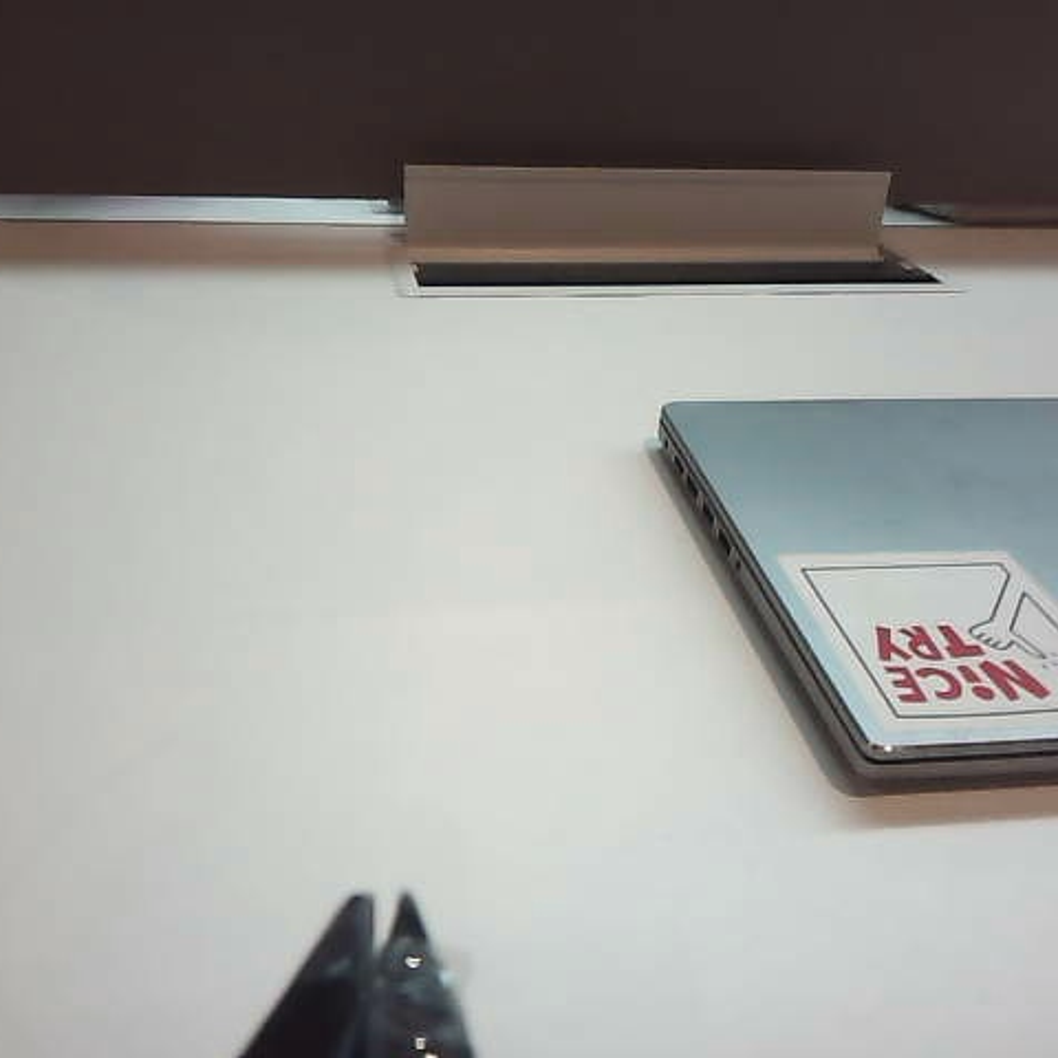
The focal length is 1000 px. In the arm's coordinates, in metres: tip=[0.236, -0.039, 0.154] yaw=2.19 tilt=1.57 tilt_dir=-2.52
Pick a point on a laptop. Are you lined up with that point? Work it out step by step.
Laptop: pixel (948, 563)
Where the gripper would land if lowered vertically: below the image
Error right in the image ~ 0.184 m
Error up in the image ~ 0.257 m
Image right, in the arm's axes = (cos(yaw), sin(yaw)) = (cos(2.19), sin(2.19)) = (-0.580, 0.814)
Image up, in the arm's axes = (-sin(yaw), cos(yaw)) = (-0.814, -0.580)
Move = error right * image right + error up * image up = 0.184 * (-0.580, 0.814) + 0.257 * (-0.814, -0.580) = (-0.316, 0.001) m
Target = tip + move = (0.236, -0.039) + (-0.316, 0.001) = (-0.080, -0.038) m
Distance to move = sqrt((-0.316)**2 + 0.001**2) = 0.316 m
Lined up (within 0.02 m)? 0.316 >= 0.02, so no
